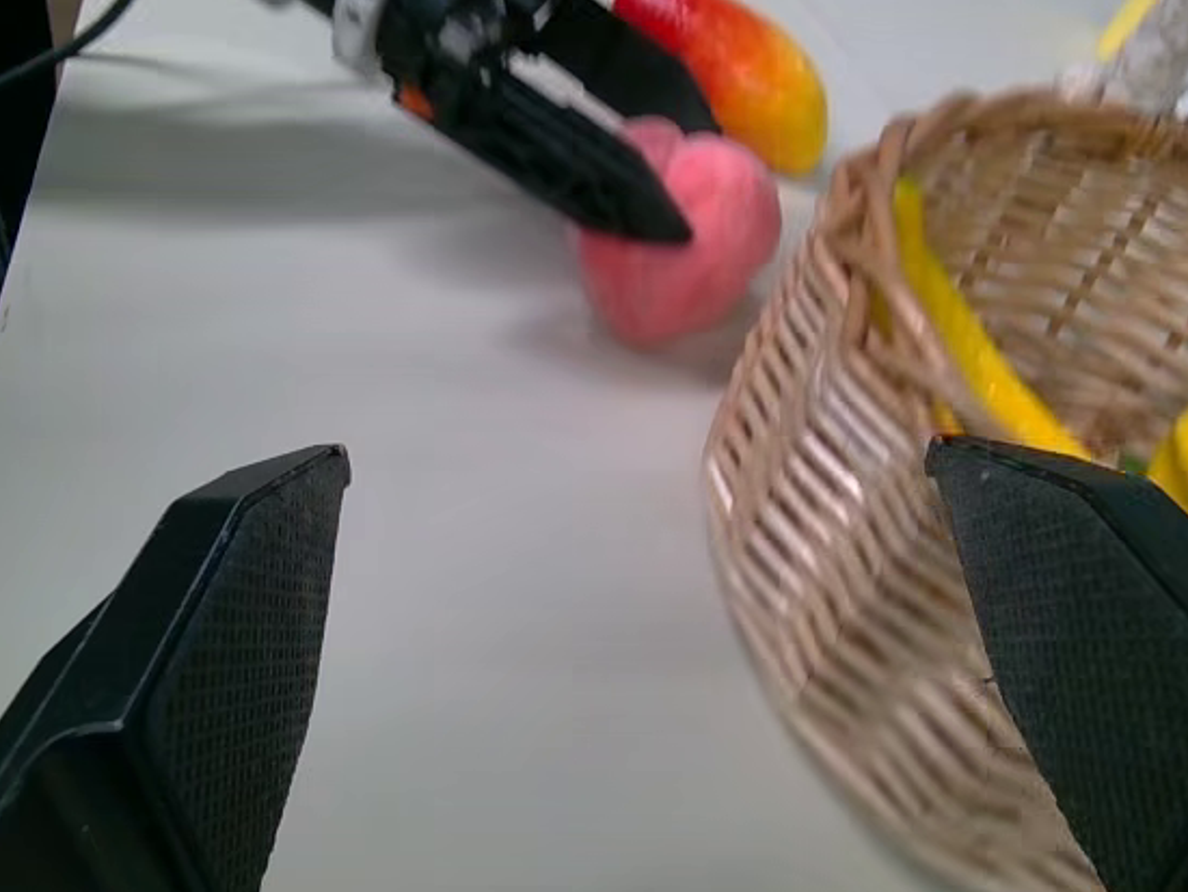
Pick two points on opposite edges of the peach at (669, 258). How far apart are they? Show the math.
Actual span ≈ 7.0 cm
Opposite edges: (631, 347), (722, 139)
Span in the image = sqrt((722 - 631)^2 + (347 - 139)^2) = 227 px
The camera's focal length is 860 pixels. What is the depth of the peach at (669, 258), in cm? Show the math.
Depth = focal length * actual span / span in the image = 860 * 7.0 / 227 = 26.5 cm
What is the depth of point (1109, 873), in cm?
7.1
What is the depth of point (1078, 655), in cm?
7.5
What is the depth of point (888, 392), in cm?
16.1
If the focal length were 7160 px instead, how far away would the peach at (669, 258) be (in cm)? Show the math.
Depth = focal length * actual span / span in the image = 7160 * 7.0 / 227 = 220.8 cm
